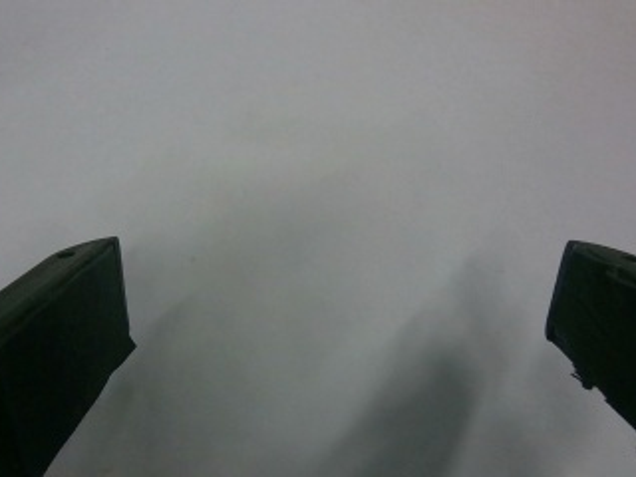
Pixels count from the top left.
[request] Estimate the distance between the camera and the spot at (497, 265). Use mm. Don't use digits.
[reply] One hundred twenty-seven millimetres
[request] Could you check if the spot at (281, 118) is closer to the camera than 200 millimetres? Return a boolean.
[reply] True
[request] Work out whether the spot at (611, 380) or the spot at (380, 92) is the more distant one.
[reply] The spot at (380, 92)
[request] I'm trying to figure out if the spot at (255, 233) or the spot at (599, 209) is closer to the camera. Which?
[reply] The spot at (255, 233)
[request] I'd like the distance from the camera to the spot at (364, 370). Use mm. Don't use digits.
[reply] One hundred six millimetres
